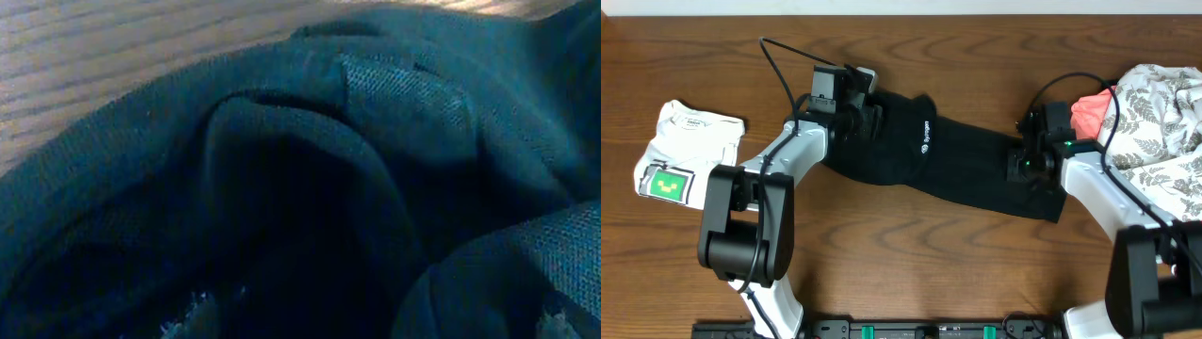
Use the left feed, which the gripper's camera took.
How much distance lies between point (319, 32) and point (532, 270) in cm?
9.5

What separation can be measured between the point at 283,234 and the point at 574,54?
107 millimetres

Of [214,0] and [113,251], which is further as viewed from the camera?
[214,0]

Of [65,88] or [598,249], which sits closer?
[598,249]

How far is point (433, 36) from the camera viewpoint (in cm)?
15.3

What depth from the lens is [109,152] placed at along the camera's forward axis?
0.438 feet

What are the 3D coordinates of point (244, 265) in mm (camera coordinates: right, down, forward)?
(-14, 25, 141)

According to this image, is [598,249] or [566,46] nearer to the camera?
[598,249]

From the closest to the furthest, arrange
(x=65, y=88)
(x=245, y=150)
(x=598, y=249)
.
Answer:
(x=598, y=249) < (x=245, y=150) < (x=65, y=88)

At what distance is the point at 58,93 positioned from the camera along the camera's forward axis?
152 mm

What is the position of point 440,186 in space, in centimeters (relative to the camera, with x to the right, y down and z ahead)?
(4.0, 0.5, 14.4)

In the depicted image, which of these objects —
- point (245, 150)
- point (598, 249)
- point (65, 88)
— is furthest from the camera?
point (65, 88)

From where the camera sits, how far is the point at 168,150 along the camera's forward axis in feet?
0.44

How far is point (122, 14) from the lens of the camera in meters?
0.16

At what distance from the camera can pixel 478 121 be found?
0.443 ft

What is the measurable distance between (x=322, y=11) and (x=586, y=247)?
10.4cm

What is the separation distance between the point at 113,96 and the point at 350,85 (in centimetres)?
7.0

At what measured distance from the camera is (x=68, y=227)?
13.5 centimetres

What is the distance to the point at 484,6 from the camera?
0.540 feet

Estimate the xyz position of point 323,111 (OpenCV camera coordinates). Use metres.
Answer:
(0.006, -0.015, 0.132)

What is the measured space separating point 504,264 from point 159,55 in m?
0.11

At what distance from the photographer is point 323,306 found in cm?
14.0

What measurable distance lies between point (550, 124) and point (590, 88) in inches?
0.74
